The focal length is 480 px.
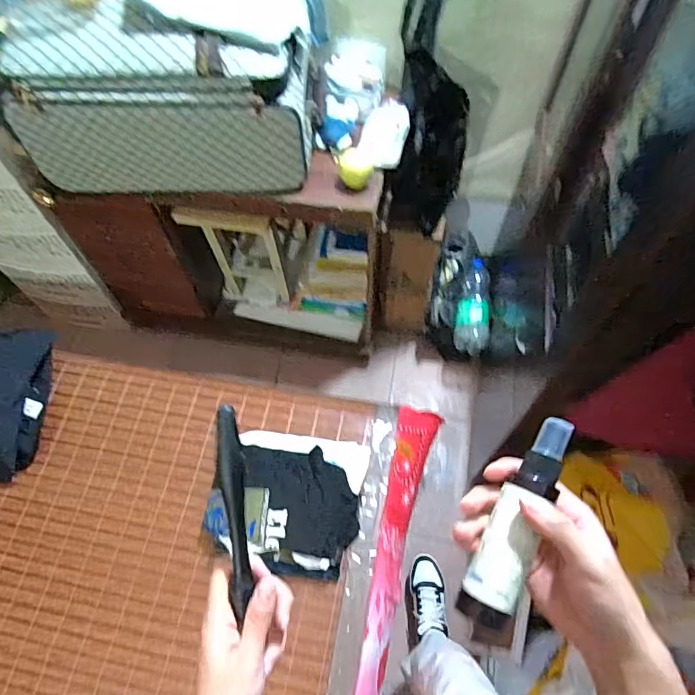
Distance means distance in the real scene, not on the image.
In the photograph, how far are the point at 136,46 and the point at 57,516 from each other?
94.6 cm

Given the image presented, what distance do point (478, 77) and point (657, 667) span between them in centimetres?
122.6

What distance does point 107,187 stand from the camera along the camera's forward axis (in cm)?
105.4

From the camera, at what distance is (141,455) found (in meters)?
1.08

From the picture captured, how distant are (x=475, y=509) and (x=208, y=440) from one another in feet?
2.88

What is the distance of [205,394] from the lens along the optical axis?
3.740 feet

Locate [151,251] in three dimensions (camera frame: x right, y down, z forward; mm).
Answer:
(-515, -238, 1271)

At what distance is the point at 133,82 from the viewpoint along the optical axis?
2.913 feet

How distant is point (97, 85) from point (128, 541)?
0.89 meters

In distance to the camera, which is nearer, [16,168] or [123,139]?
[123,139]

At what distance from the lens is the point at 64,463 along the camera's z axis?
1068mm

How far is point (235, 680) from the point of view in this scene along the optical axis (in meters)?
0.32

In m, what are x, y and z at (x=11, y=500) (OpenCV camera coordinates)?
(-0.769, 0.353, 1.029)

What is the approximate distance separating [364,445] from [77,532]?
670 mm

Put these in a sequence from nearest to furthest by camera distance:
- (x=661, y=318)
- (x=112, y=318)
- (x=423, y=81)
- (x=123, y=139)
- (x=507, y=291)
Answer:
1. (x=661, y=318)
2. (x=123, y=139)
3. (x=423, y=81)
4. (x=507, y=291)
5. (x=112, y=318)

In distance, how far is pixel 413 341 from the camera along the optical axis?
160.9cm

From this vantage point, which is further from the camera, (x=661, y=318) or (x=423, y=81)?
(x=423, y=81)

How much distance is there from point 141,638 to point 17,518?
40.1 centimetres

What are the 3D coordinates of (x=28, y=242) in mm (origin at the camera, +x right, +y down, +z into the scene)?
(-860, -272, 1296)

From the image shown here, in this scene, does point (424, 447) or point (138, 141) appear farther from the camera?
point (424, 447)

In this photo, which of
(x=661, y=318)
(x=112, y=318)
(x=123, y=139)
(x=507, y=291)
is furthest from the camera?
(x=112, y=318)

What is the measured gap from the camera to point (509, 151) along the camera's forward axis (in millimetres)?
1343

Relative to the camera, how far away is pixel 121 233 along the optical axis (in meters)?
1.21
